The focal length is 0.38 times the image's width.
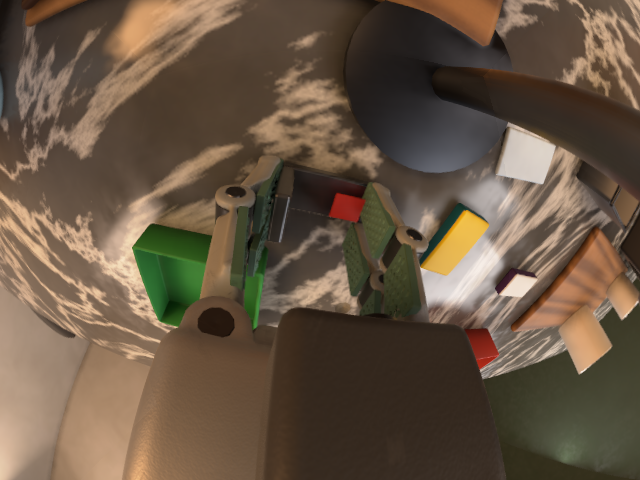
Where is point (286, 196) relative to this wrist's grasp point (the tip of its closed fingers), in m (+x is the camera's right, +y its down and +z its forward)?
(-0.012, -0.008, -0.031)

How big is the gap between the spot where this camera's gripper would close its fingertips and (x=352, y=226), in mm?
29

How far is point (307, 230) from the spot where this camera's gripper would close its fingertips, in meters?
0.03

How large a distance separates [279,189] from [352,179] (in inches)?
2.07

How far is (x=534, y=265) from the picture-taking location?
8.31 inches

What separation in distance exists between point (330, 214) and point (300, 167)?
33 millimetres

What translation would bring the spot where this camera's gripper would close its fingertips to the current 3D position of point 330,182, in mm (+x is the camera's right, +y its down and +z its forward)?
(9, -23, 3)

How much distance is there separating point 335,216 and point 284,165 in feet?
0.14

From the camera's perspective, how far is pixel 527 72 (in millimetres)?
92

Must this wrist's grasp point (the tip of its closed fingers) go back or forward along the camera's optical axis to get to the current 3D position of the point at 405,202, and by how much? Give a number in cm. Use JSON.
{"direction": "forward", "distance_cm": 2.2}

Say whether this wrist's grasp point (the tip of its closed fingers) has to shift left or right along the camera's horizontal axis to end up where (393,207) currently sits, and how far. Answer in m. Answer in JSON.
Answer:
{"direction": "right", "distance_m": 0.040}

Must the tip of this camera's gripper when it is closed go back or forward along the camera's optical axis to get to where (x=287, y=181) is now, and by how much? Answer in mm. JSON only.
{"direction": "back", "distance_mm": 21}

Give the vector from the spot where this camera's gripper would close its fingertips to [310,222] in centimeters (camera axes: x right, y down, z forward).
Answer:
(-0.4, -0.1, 2.9)

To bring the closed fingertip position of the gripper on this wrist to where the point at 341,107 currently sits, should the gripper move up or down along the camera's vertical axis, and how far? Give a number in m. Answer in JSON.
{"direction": "up", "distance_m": 0.062}

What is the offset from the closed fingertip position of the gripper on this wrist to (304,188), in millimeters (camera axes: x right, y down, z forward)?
(-7, -20, 5)

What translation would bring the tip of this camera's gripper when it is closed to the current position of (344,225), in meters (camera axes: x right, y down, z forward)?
(0.019, 0.001, 0.032)

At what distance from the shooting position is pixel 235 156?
0.13 metres

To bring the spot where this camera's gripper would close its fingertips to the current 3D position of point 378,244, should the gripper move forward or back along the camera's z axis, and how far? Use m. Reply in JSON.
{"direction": "back", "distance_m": 0.025}

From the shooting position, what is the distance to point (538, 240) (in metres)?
0.19

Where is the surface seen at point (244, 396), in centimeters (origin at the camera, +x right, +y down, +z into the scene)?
(-1.3, 2.8, 3.5)
